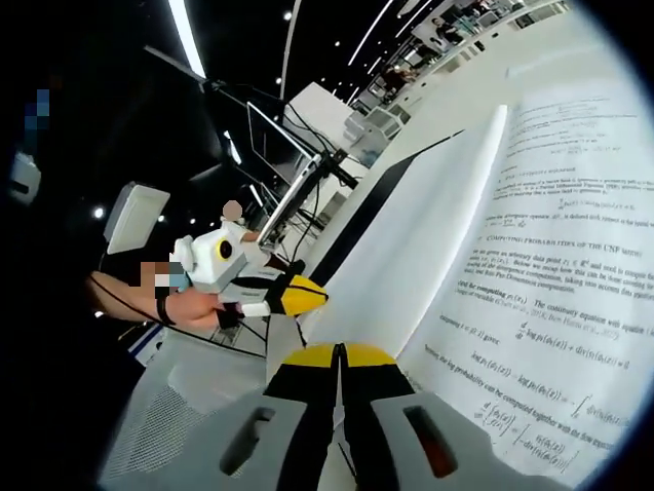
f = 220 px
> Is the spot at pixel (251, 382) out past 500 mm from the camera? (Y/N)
N.
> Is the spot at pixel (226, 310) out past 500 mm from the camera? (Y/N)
N.
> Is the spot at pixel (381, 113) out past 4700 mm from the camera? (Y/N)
N.
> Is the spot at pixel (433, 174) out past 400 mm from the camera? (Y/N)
N.
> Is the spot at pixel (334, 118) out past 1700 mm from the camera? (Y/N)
Y.
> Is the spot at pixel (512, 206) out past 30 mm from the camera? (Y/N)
Y.
